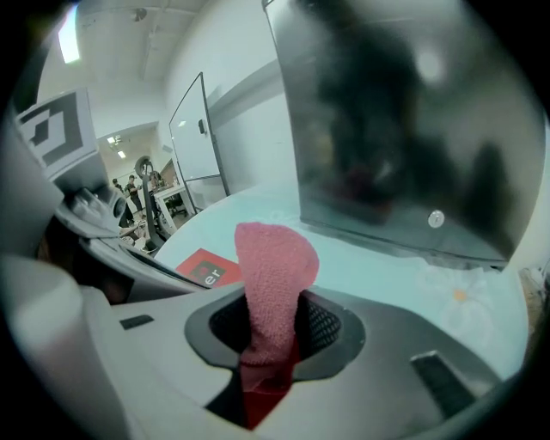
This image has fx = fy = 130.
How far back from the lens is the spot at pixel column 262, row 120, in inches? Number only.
32.0

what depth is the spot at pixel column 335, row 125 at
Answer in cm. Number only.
13.1

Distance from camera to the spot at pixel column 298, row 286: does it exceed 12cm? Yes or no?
no

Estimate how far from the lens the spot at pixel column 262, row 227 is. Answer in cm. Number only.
8.3

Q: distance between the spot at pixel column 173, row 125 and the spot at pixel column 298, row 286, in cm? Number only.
207.8

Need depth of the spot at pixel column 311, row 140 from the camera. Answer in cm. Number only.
16.1

